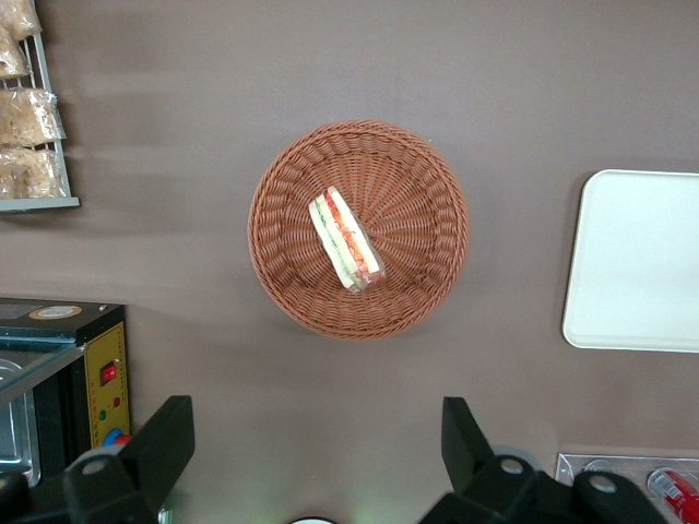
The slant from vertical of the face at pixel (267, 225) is 30 deg.
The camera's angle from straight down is 11 deg.
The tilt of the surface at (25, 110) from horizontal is 5 deg.
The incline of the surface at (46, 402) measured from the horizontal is 4 deg.
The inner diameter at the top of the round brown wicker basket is 27cm.
